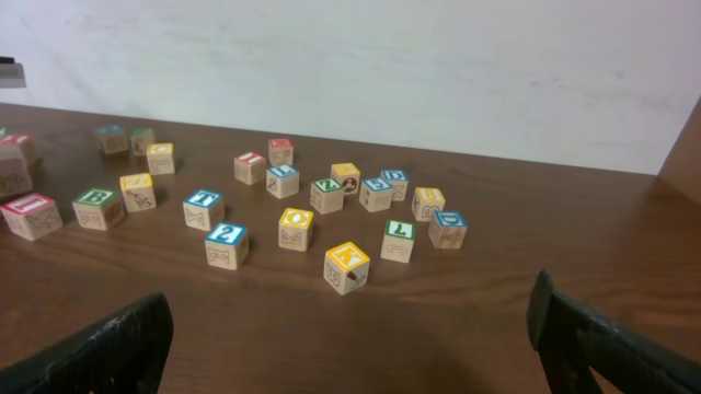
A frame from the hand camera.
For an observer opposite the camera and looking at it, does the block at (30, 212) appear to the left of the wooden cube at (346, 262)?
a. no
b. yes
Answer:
a
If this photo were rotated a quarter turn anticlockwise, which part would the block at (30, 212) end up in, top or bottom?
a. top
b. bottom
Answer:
b
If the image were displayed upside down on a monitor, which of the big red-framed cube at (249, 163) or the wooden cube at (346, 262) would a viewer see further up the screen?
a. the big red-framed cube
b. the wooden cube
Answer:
b
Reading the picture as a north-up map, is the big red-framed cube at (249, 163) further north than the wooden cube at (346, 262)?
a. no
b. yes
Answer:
b
